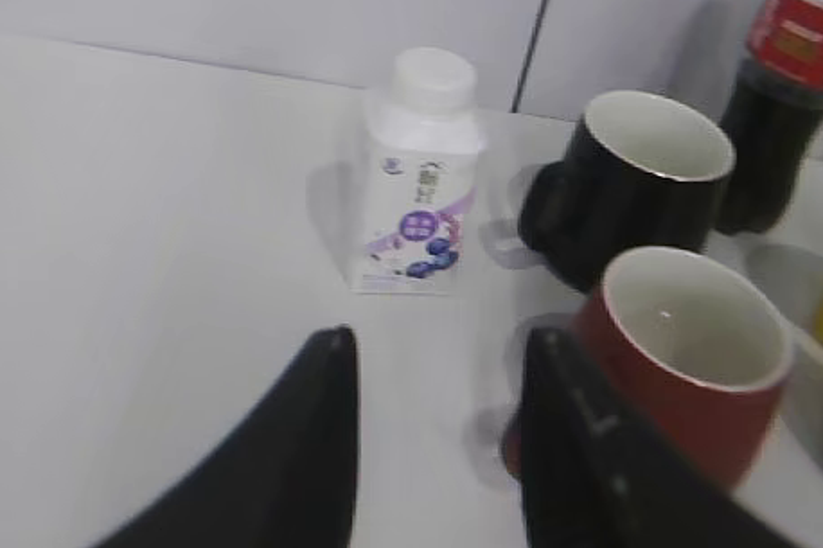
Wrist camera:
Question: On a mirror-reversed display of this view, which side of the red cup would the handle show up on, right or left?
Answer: right

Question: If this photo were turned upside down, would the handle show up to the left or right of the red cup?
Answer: right

